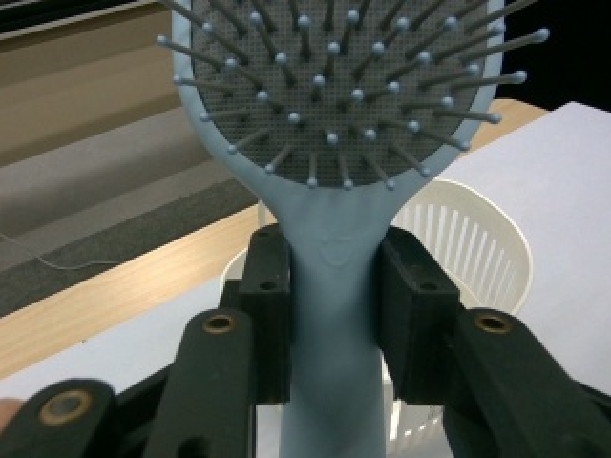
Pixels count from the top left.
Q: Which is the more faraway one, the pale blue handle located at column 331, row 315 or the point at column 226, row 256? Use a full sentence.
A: Of the pale blue handle located at column 331, row 315 and the point at column 226, row 256, the one sitting further away is the point at column 226, row 256.
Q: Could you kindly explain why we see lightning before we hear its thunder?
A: Light travels much faster through air than sound does.
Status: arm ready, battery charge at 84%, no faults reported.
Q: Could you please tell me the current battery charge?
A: It is 84%.
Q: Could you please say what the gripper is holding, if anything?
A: A light blue hairbrush
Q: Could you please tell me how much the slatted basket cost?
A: I'm sorry, but I can't tell the basket's price from a photo.
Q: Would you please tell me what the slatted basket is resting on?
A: The basket is resting on a pale, flat surface.
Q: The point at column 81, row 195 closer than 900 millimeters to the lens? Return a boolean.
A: false
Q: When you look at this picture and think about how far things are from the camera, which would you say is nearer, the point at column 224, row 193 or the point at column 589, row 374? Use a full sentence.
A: The point at column 224, row 193 and the point at column 589, row 374 differ in depth, and the closer of them is the point at column 589, row 374.
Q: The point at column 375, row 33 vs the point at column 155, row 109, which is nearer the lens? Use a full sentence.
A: Between the point at column 155, row 109 and the point at column 375, row 33, the nearer to the camera turns out to be the point at column 375, row 33.
